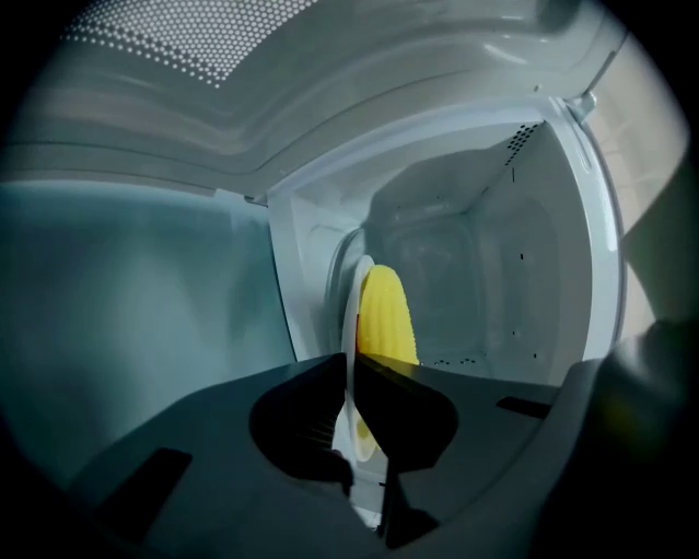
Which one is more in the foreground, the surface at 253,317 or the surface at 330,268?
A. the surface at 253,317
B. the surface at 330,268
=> A. the surface at 253,317
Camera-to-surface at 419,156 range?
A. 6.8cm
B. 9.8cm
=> B. 9.8cm
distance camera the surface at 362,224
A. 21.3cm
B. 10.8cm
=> A. 21.3cm
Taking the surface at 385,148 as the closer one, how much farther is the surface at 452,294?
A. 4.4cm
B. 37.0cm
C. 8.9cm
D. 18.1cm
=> D. 18.1cm
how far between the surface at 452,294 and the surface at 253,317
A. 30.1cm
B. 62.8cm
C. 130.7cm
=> A. 30.1cm
